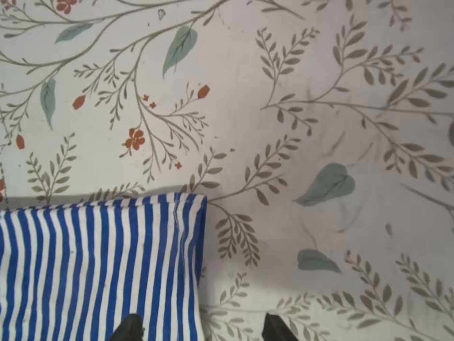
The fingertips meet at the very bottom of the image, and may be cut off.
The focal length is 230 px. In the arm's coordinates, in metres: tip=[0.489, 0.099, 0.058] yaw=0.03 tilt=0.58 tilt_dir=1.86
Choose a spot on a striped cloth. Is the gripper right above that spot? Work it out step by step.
Striped cloth: at (9, 291)
Where the gripper would land: (211, 296)
Gap right in the image ≈ -0.138 m
Gap up in the image ≈ -0.003 m
Image right, in the arm's axes = (cos(yaw), sin(yaw)) = (cos(0.03), sin(0.03)) = (1.000, 0.030)
Image up, in the arm's axes = (-sin(yaw), cos(yaw)) = (-0.030, 1.000)
Move = gap right * image right + gap up * image up = -0.138 * (1.000, 0.030) + (-0.003) * (-0.030, 1.000) = (-0.138, -0.007) m
Target = tip + move = (0.489, 0.099) + (-0.138, -0.007) = (0.351, 0.092) m
Length of the move = sqrt((-0.138)^2 + (-0.007)^2) = 0.138 m
Lined up (within 0.02 m)? 0.138 >= 0.02, so no
